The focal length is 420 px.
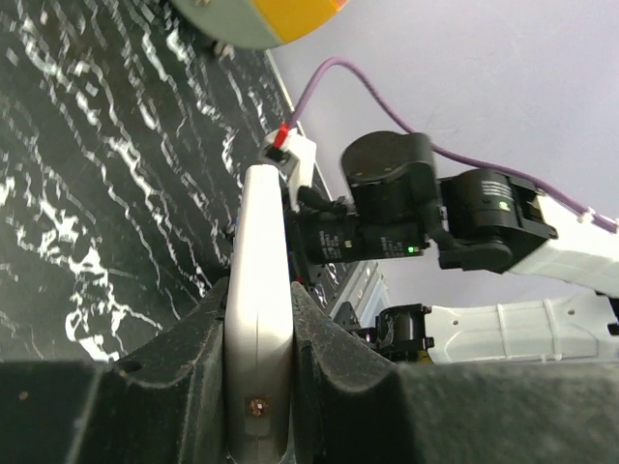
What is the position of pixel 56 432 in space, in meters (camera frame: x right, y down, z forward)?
(-0.020, 0.016, 0.031)

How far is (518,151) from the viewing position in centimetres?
70.6

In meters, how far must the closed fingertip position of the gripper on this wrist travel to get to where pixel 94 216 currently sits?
0.249

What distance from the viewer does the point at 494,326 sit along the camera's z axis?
0.514 metres

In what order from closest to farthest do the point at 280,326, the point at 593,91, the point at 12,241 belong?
the point at 280,326
the point at 12,241
the point at 593,91

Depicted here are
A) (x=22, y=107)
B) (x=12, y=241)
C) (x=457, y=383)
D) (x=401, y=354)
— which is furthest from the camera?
(x=401, y=354)

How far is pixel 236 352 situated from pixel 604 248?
38.5 centimetres

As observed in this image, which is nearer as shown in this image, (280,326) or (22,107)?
(280,326)

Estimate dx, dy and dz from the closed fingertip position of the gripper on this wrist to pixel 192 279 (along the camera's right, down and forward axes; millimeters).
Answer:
(-101, 30, 268)

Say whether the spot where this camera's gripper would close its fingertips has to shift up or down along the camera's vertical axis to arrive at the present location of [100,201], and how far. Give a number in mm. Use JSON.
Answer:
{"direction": "up", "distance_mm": 45}

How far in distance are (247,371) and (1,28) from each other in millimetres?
365

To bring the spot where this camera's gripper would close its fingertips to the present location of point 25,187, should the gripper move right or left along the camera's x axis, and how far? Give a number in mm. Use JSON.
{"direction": "left", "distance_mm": 192}

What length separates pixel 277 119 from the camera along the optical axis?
67.8cm

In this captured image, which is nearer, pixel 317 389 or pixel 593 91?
pixel 317 389

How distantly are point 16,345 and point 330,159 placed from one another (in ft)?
2.131

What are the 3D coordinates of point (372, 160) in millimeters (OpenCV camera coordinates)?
(48, -55, 333)

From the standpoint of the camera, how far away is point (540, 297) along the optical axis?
792 millimetres

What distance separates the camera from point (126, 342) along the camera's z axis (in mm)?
330

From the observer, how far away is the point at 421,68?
0.704m

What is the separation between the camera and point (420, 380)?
0.116 ft

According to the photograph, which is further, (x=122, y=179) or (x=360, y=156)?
(x=122, y=179)

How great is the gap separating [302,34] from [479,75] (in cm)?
31.7

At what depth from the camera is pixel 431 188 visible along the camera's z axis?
336mm

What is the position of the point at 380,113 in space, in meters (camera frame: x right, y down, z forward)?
(0.123, -0.209, 0.757)

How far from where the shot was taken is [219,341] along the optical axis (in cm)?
9.5

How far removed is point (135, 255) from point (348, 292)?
0.444 m

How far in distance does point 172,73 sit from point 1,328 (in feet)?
1.100
